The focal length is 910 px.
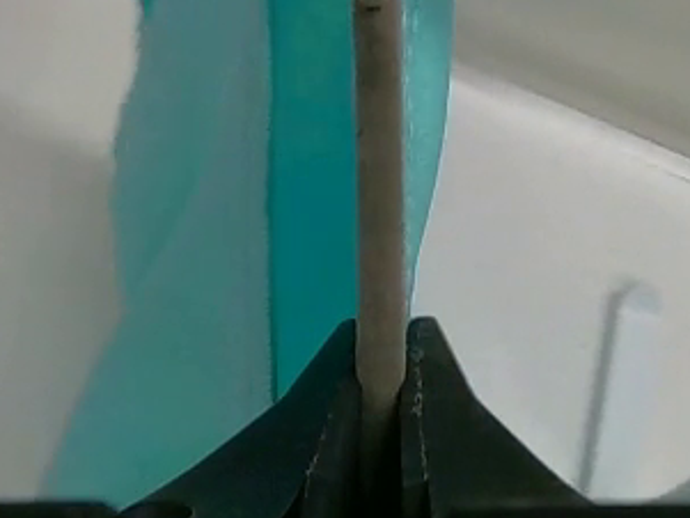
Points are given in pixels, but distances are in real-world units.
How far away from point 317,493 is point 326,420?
0.019 metres

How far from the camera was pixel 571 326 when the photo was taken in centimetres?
64.7

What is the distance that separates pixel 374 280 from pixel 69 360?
0.520 m

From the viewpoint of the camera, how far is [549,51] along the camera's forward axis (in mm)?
715

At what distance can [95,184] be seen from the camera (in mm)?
661

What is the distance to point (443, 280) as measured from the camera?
654 millimetres

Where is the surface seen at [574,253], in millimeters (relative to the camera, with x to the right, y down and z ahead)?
(173, -4, 673)

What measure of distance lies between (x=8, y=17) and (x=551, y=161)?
437 millimetres

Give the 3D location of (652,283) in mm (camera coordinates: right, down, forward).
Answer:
(232, 18, 667)

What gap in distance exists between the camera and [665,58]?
2.191 ft

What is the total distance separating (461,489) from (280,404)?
32 millimetres

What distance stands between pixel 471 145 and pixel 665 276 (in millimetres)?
180

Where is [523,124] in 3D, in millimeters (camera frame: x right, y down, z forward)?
(145, -108, 719)

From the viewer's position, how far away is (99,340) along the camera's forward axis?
61.3cm

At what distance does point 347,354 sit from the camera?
124 millimetres

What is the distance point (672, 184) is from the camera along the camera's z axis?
0.708 m

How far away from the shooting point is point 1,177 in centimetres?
65.6

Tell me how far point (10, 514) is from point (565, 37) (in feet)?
2.331
